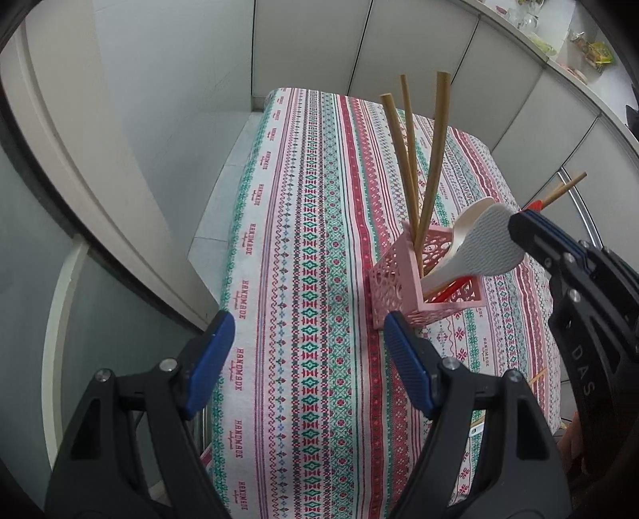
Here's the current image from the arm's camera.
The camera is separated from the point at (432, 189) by 15 centimeters.
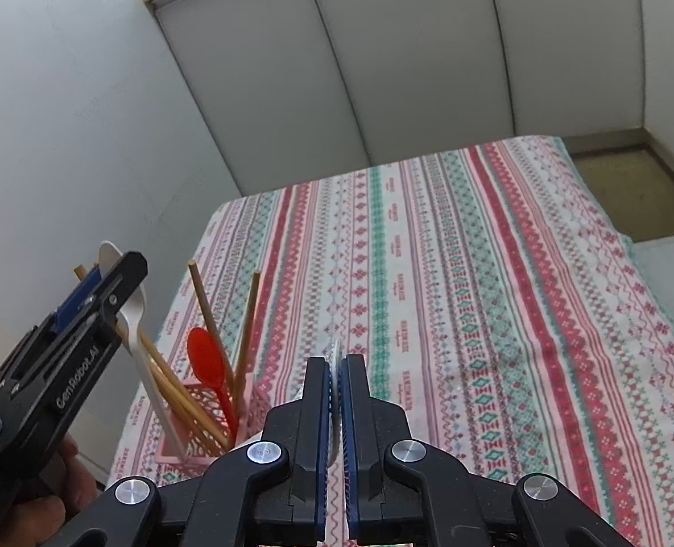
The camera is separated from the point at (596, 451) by 27 centimeters.
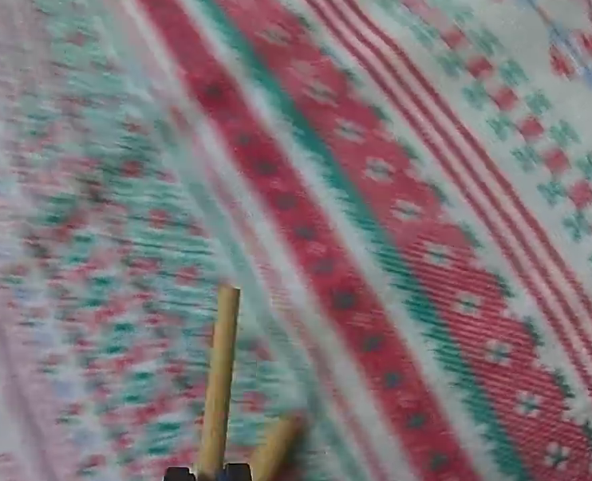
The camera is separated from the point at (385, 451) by 13 centimeters.
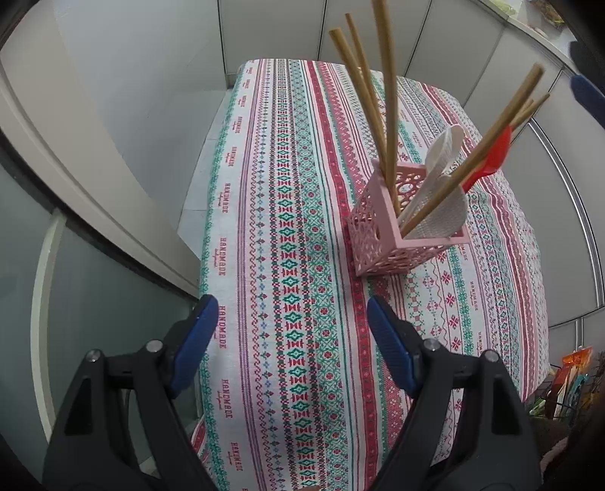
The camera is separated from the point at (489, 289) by 24 centimeters.
